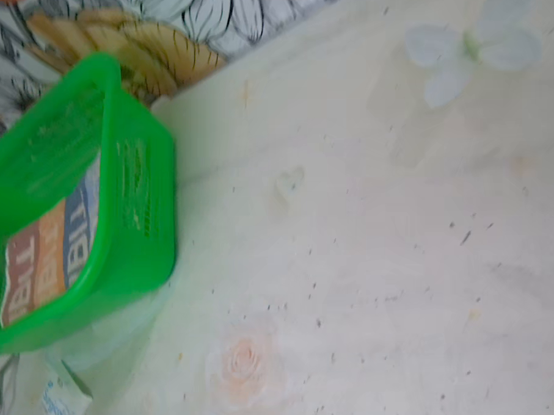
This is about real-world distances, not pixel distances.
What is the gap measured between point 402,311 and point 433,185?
9.1cm

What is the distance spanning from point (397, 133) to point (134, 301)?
0.351 metres

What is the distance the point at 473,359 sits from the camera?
233mm

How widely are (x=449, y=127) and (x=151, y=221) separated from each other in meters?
0.307

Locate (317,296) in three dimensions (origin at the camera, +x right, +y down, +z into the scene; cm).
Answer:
(3.4, 7.0, 33.5)

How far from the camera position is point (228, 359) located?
1.252ft

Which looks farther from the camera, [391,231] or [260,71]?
[260,71]

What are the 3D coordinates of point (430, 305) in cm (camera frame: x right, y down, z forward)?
(10.6, 6.4, 26.5)

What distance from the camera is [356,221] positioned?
0.332m

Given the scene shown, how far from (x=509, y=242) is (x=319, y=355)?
166 millimetres

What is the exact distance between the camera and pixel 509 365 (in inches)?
8.51

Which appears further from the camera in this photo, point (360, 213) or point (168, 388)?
point (168, 388)

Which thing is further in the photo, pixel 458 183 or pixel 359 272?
pixel 359 272

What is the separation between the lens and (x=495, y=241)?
0.247 m

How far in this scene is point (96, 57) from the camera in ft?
1.667

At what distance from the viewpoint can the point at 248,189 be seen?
437mm

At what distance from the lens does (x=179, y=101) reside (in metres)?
0.579

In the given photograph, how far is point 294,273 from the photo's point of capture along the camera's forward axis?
0.360m

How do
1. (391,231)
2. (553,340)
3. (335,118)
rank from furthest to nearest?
(335,118)
(391,231)
(553,340)

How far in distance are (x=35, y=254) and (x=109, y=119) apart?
0.269m

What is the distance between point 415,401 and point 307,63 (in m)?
0.318

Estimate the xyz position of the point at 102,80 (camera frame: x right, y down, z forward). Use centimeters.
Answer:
(-17.9, -12.3, 53.0)

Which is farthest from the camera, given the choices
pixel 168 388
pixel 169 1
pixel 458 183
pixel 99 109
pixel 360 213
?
pixel 99 109
